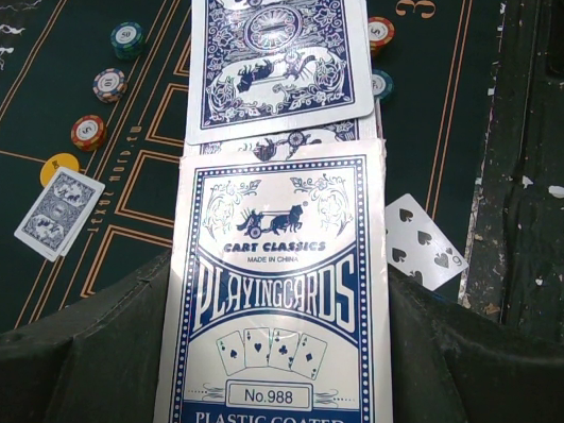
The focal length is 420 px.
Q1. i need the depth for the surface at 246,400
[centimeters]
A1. approximately 10.8 centimeters

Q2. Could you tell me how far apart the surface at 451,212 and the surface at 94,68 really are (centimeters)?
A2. approximately 45.6 centimeters

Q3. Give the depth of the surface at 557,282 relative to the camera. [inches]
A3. approximately 14.5 inches

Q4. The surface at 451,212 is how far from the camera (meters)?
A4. approximately 0.398 meters

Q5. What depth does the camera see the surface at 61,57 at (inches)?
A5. approximately 21.1 inches

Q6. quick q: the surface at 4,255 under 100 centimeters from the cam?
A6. yes

